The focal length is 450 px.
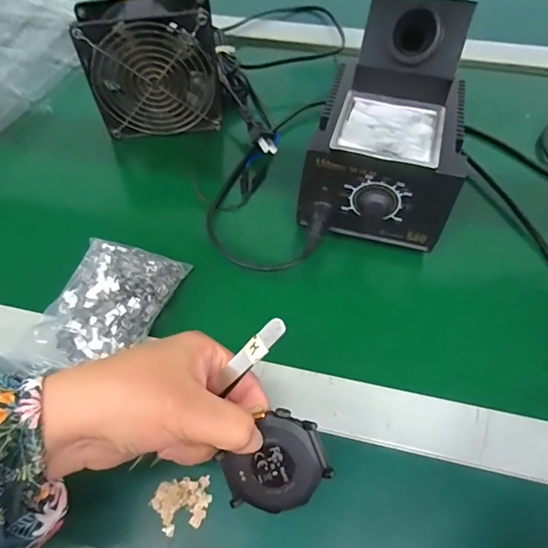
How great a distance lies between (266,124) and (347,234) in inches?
6.65

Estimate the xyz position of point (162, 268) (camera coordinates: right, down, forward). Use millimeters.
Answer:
(-91, -5, 359)

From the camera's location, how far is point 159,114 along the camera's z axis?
45.3 centimetres

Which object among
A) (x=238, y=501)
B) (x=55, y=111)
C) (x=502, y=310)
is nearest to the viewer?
(x=238, y=501)

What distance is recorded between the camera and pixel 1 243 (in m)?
0.529

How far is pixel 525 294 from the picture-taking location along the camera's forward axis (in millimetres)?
451

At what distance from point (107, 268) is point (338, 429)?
21.1cm

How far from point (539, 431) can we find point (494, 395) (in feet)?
0.447

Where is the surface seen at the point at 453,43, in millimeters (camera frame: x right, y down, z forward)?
(122, -158, 325)

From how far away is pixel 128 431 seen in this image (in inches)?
7.53

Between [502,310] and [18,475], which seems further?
[502,310]

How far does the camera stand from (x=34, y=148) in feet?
1.704

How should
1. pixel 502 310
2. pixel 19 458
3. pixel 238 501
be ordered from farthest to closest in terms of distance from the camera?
pixel 502 310 → pixel 238 501 → pixel 19 458

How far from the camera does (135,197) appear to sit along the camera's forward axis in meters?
0.545

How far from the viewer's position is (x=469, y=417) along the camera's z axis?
0.318 m

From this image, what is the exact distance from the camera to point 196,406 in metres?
0.197

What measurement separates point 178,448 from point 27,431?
7.1 centimetres

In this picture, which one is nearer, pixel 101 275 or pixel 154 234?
pixel 101 275

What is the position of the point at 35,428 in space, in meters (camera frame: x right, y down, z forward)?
(-0.105, 0.068, 0.188)

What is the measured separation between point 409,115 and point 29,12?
0.537 metres

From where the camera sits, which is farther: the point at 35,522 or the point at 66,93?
the point at 66,93

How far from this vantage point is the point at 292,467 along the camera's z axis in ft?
0.729

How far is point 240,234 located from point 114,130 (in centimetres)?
18.4
